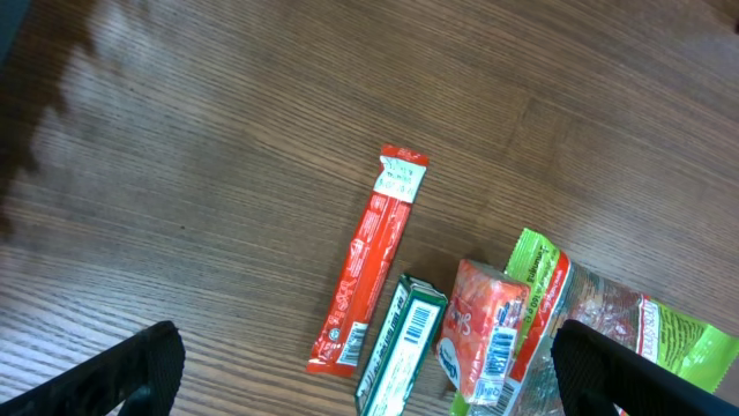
With the camera held level facing south, which way from centre lies the green packet located at (678, 341), west or east? -> west
Does hugging the left side of the frame give more or less clearance from the green packet located at (678, 341) than hugging the right side? -> more
